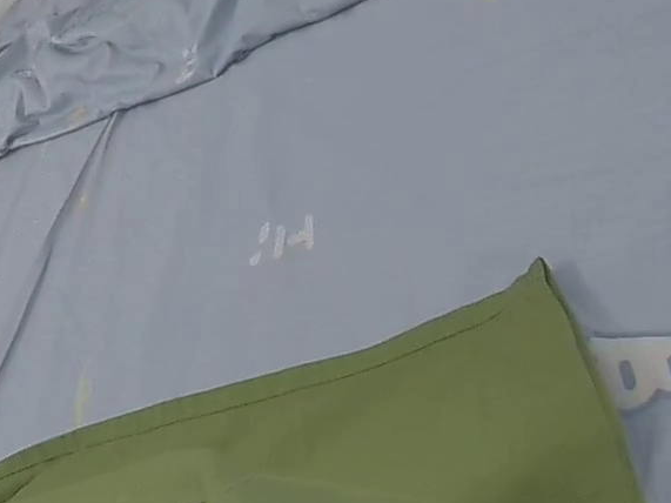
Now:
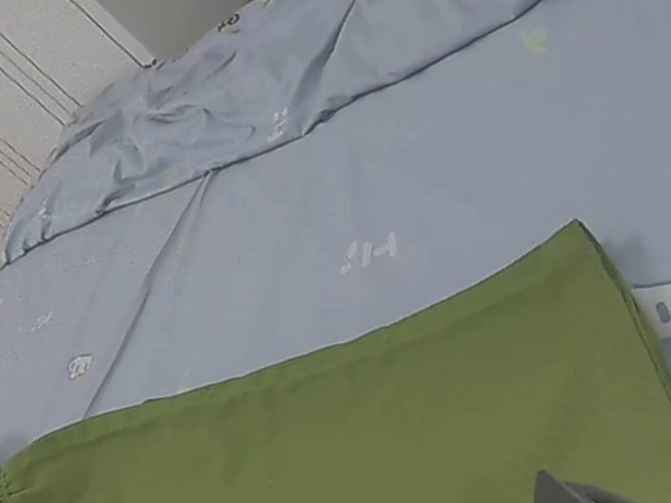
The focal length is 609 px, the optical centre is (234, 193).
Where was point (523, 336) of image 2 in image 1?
[457, 393]
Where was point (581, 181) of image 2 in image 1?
[534, 183]
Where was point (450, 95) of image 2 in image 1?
[382, 44]
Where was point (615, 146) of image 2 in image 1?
[579, 138]
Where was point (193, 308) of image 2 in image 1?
[94, 283]
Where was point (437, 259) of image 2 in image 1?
[361, 259]
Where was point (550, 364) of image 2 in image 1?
[488, 440]
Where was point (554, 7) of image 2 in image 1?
out of view
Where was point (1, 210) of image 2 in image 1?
out of view
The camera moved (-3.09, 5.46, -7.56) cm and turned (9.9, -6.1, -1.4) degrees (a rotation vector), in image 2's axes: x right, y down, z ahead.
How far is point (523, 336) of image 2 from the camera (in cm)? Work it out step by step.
In image 1: (457, 393)
Lens distortion: too large to triangulate
Estimated depth ≈ 29.2 cm
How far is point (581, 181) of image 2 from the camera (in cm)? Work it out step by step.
In image 1: (534, 183)
Lens distortion: too large to triangulate
Estimated depth ≈ 35.2 cm
